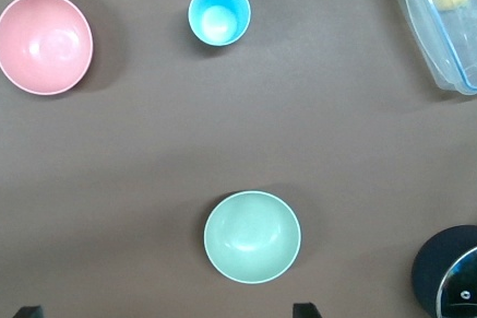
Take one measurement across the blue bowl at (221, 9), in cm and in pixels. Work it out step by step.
Real size ≈ 8.2 cm
Opposite edges: (189, 13), (250, 13)
Size in the image = 250 - 189 = 61 px
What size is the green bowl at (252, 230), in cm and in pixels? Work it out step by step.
Real size ≈ 13.8 cm
Opposite edges: (218, 270), (285, 204)
Size in the image = sqrt((285 - 218)^2 + (270 - 204)^2) = 94 px
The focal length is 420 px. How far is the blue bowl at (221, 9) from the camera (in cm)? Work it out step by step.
Distance = focal length * real size / size in the image = 420 * 8.2 / 61 = 56.5 cm
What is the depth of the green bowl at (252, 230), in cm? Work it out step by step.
Distance = focal length * real size / size in the image = 420 * 13.8 / 94 = 61.7 cm
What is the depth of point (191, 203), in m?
0.64
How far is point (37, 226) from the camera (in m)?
0.66
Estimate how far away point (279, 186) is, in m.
0.63
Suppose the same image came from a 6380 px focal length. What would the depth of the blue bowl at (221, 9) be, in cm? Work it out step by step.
Distance = focal length * real size / size in the image = 6380 * 8.2 / 61 = 857.6 cm
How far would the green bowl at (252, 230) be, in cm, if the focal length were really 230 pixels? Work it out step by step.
Distance = focal length * real size / size in the image = 230 * 13.8 / 94 = 33.8 cm
